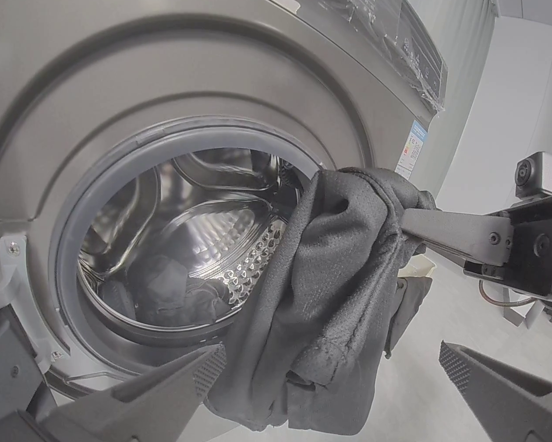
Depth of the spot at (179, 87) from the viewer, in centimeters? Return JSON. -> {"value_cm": 14.3}
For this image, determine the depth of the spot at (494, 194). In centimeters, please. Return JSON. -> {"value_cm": 151.6}
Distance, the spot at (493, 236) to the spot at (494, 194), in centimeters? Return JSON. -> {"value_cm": 239.9}
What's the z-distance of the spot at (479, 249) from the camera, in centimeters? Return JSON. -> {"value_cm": 9.2}
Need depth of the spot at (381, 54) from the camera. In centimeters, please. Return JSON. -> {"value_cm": 19.1}
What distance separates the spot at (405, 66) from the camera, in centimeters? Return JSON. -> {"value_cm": 21.1}
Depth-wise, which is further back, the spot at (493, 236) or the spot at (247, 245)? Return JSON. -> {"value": "spot at (247, 245)"}
